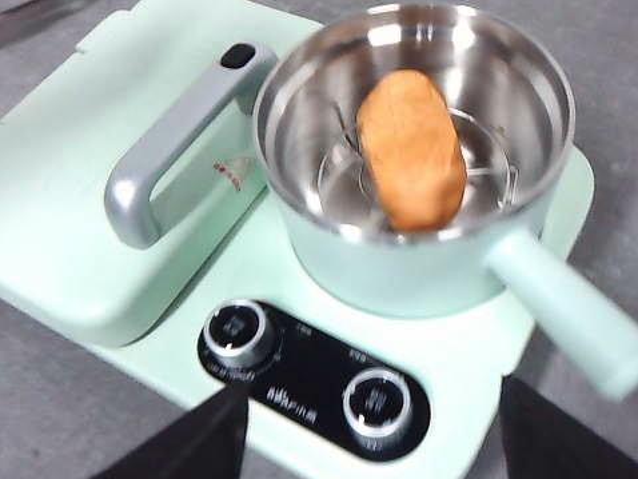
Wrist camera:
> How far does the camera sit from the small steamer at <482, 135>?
337 millimetres.
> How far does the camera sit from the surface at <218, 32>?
436 millimetres.
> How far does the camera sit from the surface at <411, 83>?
310 millimetres.
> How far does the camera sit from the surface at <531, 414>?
99 millimetres.
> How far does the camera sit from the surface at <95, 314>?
326 millimetres.
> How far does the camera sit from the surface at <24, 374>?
412 millimetres.
